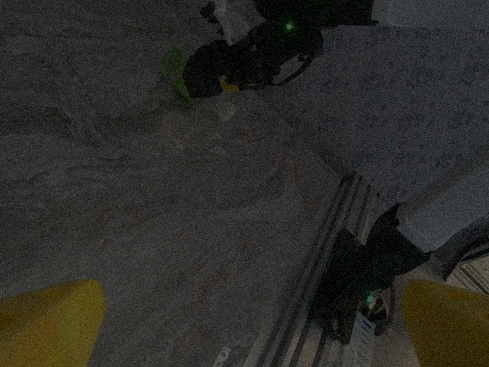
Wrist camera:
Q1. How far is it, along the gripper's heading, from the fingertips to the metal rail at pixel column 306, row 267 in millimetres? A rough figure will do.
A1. ~287 millimetres

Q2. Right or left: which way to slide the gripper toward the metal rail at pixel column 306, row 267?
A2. Right

